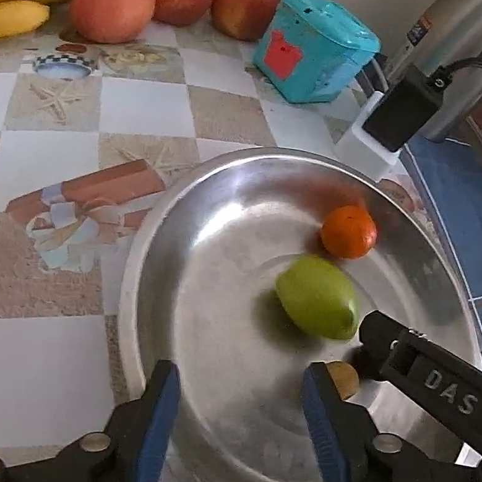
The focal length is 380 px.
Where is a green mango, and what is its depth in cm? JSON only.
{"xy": [314, 291], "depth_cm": 19.3}
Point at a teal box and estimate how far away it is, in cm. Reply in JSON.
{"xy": [314, 45], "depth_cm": 26.5}
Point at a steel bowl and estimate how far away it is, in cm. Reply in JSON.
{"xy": [200, 305], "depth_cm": 20.0}
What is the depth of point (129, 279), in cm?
15.9
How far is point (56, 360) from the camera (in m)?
0.161
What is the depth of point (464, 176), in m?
0.403
